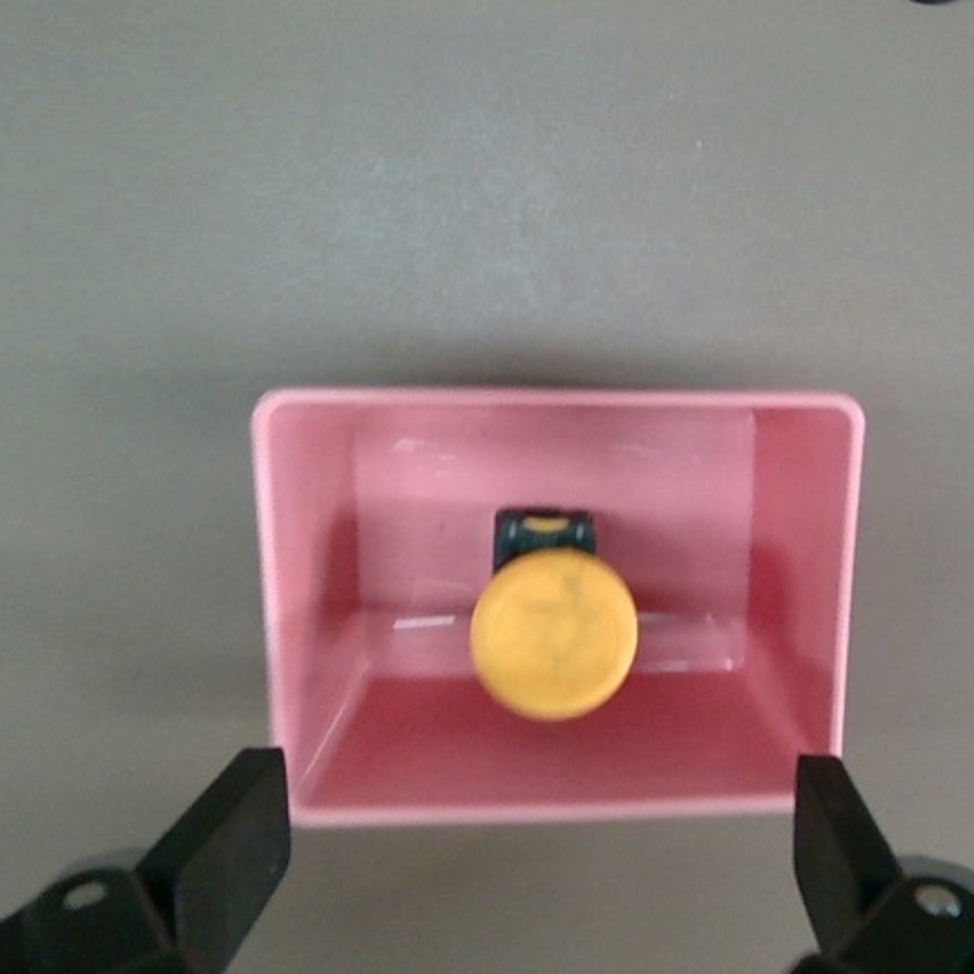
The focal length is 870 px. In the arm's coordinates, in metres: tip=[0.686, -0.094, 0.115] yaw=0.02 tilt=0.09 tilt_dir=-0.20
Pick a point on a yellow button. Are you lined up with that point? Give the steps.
Yellow button: at (552, 619)
Spot straight below the gripper: (544, 693)
Gap right in the picture ≈ 0.003 m
Gap up in the picture ≈ 0.018 m
Picture right, in the arm's axes = (cos(yaw), sin(yaw)) = (cos(0.02), sin(0.02)) = (1.000, 0.020)
Picture up, in the arm's axes = (-sin(yaw), cos(yaw)) = (-0.020, 1.000)
Move = gap right · picture right + gap up · picture up = 0.003 · (1.000, 0.020) + 0.018 · (-0.020, 1.000) = (0.003, 0.018) m
Goal = tip + move = (0.686, -0.094) + (0.003, 0.018) = (0.689, -0.076) m
Length of the move = √(0.003² + 0.018²) = 0.018 m
Lined up (within 0.02 m)? 0.018 < 0.02, so yes
